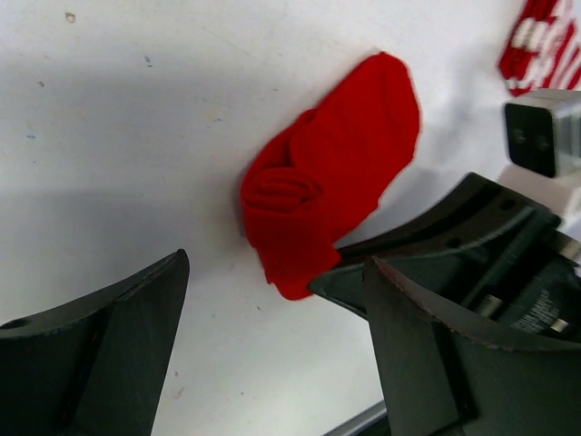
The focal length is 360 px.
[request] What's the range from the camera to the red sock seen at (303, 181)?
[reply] approximately 16.7 cm
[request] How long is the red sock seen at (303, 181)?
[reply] approximately 13.5 cm
